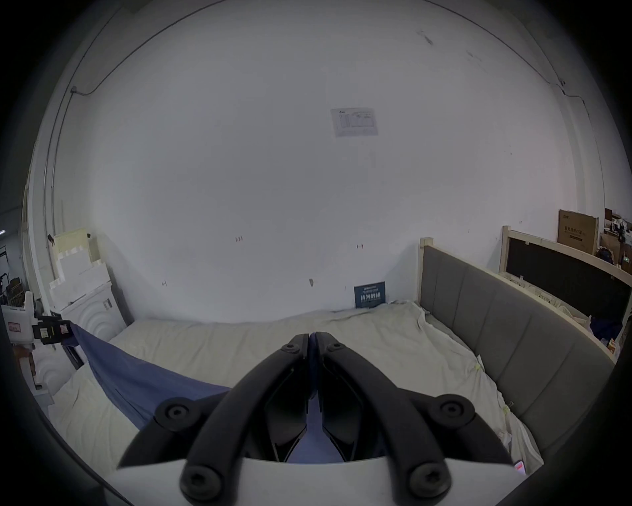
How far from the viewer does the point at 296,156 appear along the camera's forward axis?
2.727ft

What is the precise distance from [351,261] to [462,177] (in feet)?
2.826

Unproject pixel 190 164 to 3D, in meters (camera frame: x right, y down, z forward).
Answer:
(-0.691, -0.485, 0.815)

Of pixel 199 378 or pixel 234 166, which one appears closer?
pixel 199 378

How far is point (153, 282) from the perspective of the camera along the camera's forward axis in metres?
0.978

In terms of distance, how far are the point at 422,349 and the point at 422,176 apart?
0.837 meters

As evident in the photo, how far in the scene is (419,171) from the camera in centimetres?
85.0

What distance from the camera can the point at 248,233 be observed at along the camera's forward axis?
36.07 inches

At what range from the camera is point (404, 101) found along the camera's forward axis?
74.6cm

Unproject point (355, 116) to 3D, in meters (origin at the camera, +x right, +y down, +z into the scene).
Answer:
(0.198, -0.691, 0.778)

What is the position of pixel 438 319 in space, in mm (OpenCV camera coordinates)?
(546, 295, 692)

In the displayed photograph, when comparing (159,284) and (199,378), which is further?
(159,284)

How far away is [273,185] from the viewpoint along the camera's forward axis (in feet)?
2.834

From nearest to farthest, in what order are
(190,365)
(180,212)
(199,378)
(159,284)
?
(199,378) → (190,365) → (180,212) → (159,284)

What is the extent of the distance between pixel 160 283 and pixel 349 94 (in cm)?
161.0

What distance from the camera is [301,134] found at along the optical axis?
0.803 meters

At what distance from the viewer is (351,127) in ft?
2.610

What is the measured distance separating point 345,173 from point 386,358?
0.818 m

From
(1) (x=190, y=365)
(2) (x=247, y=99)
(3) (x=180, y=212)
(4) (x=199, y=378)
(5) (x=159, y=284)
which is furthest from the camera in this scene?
(5) (x=159, y=284)

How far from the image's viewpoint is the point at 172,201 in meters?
0.860

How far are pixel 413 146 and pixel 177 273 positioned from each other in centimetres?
154.6

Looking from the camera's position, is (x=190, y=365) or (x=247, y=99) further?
(x=247, y=99)

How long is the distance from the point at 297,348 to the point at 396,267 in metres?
0.994
